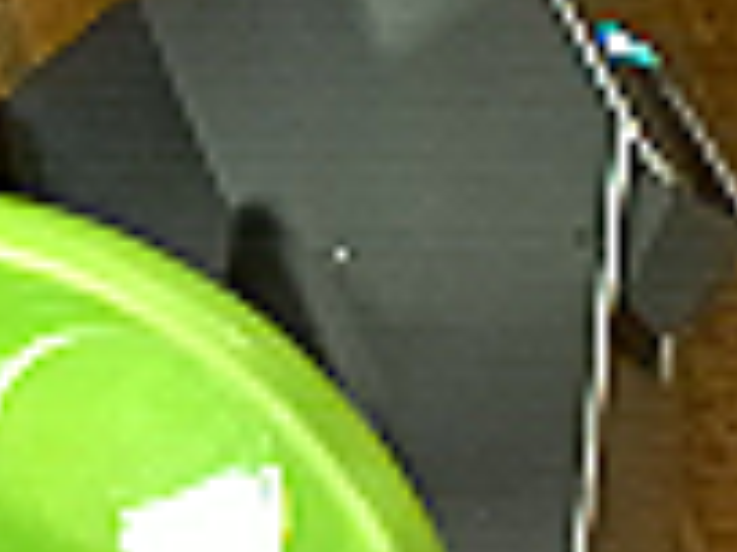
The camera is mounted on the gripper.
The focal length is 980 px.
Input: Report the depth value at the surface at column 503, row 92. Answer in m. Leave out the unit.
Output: 0.514
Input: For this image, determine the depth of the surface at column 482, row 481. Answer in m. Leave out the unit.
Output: 0.538
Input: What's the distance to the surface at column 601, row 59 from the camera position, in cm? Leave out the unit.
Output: 49.1
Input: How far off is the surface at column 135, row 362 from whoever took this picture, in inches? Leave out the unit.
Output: 6.8
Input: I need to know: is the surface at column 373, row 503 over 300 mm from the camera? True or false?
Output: False
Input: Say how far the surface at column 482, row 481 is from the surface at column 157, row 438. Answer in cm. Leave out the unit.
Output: 39.0
